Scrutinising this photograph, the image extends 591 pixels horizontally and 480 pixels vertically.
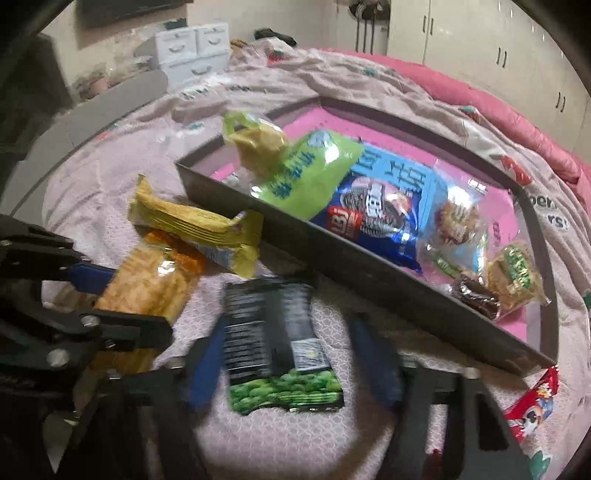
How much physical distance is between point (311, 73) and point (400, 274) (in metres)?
0.438

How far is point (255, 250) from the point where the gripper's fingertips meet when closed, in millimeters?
47

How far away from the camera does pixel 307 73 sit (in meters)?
0.331

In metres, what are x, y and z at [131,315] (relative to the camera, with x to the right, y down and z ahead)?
(-0.075, 0.027, 0.084)

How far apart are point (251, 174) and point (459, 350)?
167 millimetres

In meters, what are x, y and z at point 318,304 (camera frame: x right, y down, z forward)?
(0.013, 0.024, 0.116)

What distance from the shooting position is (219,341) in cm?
9.2

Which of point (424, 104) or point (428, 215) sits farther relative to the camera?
point (424, 104)

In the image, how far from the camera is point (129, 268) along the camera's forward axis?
0.344 ft

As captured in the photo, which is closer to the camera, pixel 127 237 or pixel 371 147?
pixel 127 237

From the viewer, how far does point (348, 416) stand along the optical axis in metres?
0.082

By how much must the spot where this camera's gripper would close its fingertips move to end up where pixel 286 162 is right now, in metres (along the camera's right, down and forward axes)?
(-0.005, -0.096, 0.004)

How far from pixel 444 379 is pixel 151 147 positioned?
0.336 m

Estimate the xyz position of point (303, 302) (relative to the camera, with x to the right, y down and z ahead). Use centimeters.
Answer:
(0.5, 2.0, 10.3)

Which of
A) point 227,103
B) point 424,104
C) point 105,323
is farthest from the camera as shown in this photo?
point 424,104

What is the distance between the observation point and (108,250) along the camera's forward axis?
0.422 feet

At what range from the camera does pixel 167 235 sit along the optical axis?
0.125 metres

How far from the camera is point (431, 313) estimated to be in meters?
0.094

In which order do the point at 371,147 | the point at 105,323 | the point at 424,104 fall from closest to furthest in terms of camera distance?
the point at 105,323
the point at 371,147
the point at 424,104

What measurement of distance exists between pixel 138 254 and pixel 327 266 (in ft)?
0.354

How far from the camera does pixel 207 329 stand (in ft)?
0.352

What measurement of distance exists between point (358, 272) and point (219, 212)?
9.6 centimetres

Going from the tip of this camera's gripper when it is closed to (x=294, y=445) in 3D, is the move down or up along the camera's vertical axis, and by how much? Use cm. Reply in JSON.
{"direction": "down", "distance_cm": 4.5}

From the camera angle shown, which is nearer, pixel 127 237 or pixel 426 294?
pixel 426 294

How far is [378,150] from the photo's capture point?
0.210 metres

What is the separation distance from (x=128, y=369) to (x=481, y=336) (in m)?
0.181

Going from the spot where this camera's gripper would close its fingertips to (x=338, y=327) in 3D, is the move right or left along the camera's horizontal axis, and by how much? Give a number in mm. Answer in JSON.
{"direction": "right", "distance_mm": 22}
